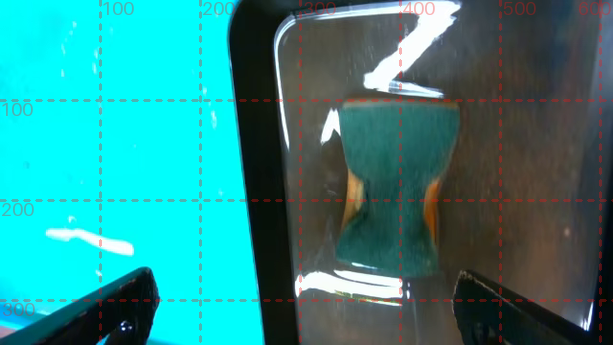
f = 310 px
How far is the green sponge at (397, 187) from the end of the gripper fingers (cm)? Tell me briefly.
roughly 8.1 centimeters

